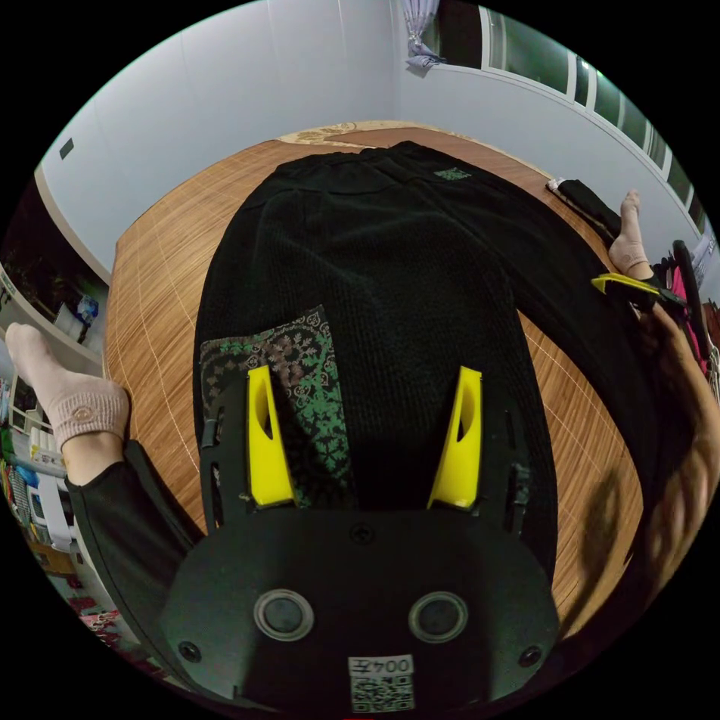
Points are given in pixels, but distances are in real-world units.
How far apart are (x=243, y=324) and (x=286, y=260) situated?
0.106m

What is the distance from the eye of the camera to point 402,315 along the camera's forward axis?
0.754 feet

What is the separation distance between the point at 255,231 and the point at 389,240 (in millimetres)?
223

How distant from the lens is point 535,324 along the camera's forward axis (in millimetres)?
243

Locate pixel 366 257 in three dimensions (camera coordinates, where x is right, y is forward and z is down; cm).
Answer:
(0.8, 26.8, -13.8)

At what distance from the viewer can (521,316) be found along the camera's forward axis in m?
0.248

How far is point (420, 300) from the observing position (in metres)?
0.240

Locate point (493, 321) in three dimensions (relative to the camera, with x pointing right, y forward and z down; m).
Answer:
(0.164, 0.229, -0.048)

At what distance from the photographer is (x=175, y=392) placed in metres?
0.212

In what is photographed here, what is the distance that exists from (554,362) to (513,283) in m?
0.131

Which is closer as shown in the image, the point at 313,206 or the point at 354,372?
the point at 354,372

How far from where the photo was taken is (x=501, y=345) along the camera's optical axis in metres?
0.220

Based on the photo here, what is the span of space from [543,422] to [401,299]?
0.224m

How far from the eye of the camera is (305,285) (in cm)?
24.5

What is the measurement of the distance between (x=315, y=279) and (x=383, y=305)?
0.090 metres

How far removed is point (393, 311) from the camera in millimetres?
231

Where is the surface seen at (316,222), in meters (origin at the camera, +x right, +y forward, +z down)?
(-0.070, 0.297, -0.219)

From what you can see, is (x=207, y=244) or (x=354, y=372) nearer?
(x=354, y=372)

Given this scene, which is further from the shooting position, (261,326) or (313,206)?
(313,206)

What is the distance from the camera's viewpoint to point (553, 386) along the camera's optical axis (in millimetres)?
207

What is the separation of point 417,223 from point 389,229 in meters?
0.048
